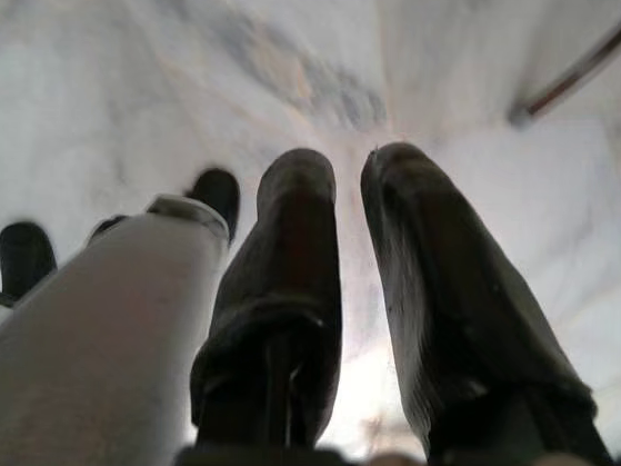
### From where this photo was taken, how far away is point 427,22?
644 mm.

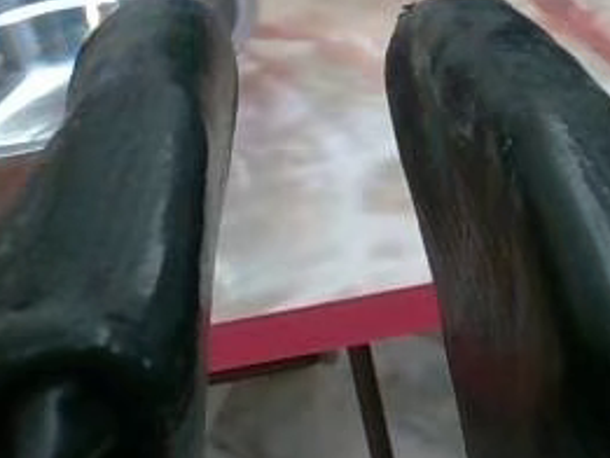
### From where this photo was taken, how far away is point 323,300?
271 mm.

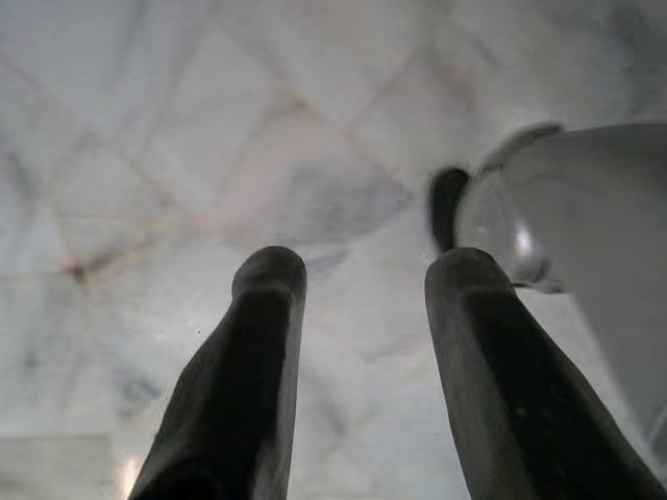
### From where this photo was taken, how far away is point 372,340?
643 mm.

